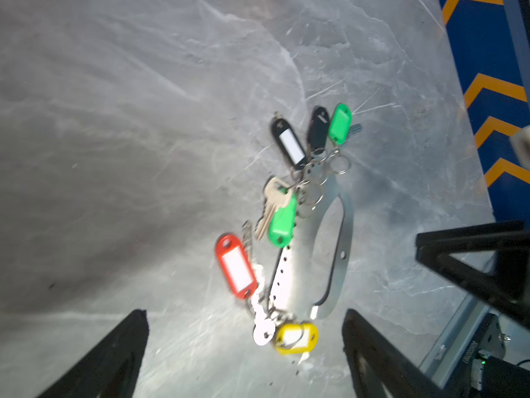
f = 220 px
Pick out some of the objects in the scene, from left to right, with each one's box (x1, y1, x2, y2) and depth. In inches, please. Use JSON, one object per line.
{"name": "red key tag", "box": [215, 234, 258, 300], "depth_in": 6.8}
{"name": "metal key", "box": [242, 221, 276, 346], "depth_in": 7.2}
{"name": "metal key", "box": [255, 177, 294, 240], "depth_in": 7.7}
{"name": "green key tag", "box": [269, 194, 297, 248], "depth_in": 7.6}
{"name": "grey metal bracket", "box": [269, 164, 354, 319], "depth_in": 7.8}
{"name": "black key tag", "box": [271, 117, 308, 170], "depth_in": 8.0}
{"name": "yellow key tag", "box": [275, 323, 318, 355], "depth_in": 7.5}
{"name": "black key tag", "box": [307, 106, 330, 155], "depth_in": 8.8}
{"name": "green key tag", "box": [329, 103, 352, 145], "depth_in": 9.4}

